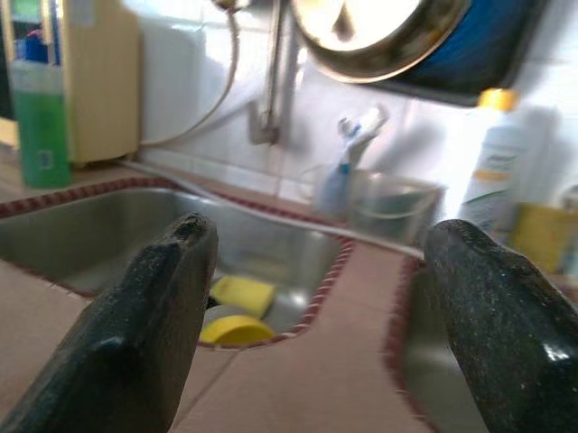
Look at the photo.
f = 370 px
1. What is the distance between the camera and the sponge at pixel (241, 293)?
Along the camera's viewing axis, the sponge at pixel (241, 293) is 58.1 centimetres out.
2. The spot at pixel (513, 222) and the spot at pixel (52, 283): which one is nearer to the camera?
Of the spot at pixel (513, 222) and the spot at pixel (52, 283), the shallower in depth is the spot at pixel (52, 283).
3. Is the spot at pixel (304, 384) located more distant from the camera compared to the spot at pixel (79, 300)? Yes or no?
No
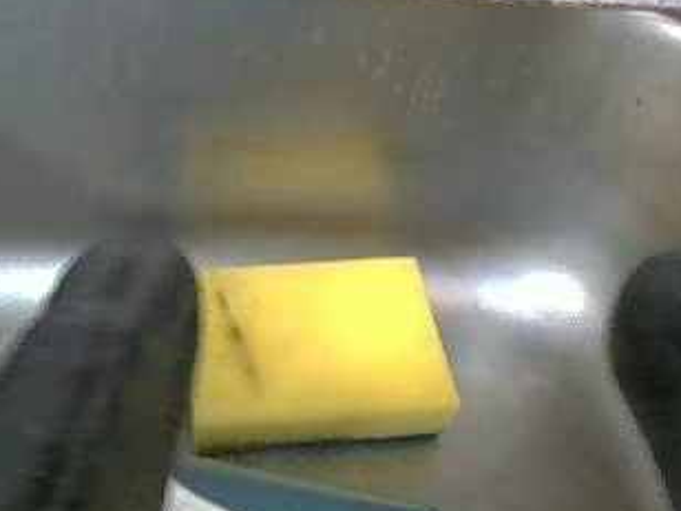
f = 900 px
4. What is the distance between the camera and the yellow sponge at pixel (319, 346)?
Along the camera's viewing axis, the yellow sponge at pixel (319, 346) is 32.5 centimetres out.
5. The spot at pixel (542, 335) and the spot at pixel (7, 51): which one is nearer to the camera?
Of the spot at pixel (542, 335) and the spot at pixel (7, 51), the shallower in depth is the spot at pixel (7, 51).
6. Is the spot at pixel (485, 197) located more distant from the camera compared to the spot at pixel (564, 25)? Yes or no?
Yes
